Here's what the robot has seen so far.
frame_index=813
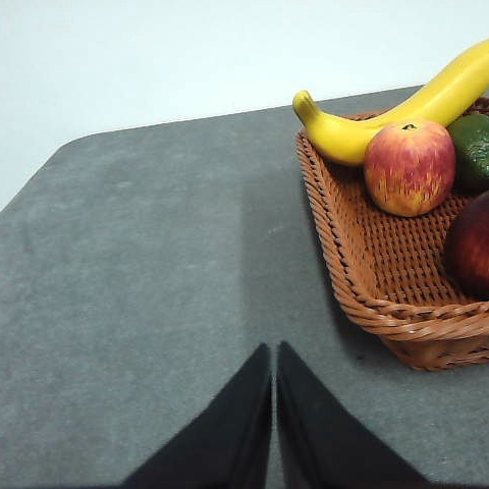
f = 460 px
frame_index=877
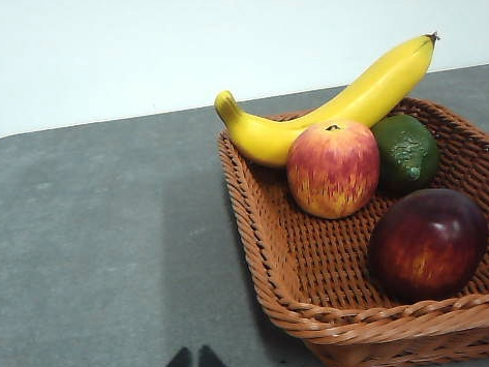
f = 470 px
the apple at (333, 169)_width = 6.9 cm
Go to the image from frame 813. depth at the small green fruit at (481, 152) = 36.2 cm
